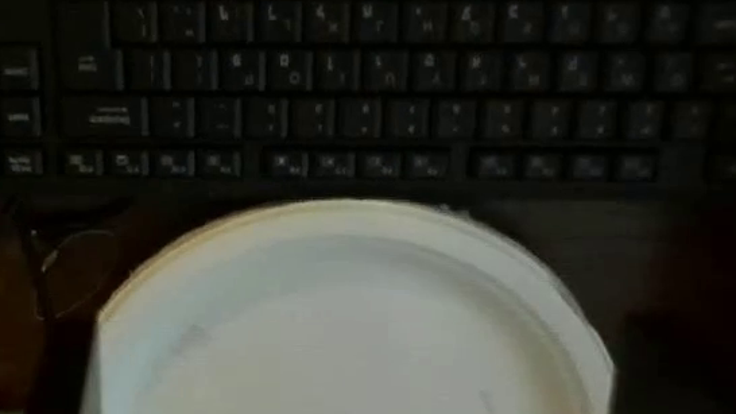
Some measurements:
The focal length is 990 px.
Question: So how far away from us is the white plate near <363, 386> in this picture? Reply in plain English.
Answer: The distance between the lens and the white plate near <363, 386> is 442 millimeters.

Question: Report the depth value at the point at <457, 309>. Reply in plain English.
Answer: Seen from the camera, the point at <457, 309> lies at a depth of 431 millimeters.

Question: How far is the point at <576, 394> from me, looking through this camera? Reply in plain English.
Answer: From where the picture was taken, the point at <576, 394> is about 431 millimeters away.

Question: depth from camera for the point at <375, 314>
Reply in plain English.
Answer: The point at <375, 314> appears at a camera distance of 432 millimeters.

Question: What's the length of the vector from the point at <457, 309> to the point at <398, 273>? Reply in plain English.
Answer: In the real scene, the point at <457, 309> and the point at <398, 273> are separated by 29 millimeters, point to point.

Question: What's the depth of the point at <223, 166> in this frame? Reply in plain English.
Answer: The estimated depth of the point at <223, 166> from the camera is 408 millimeters.

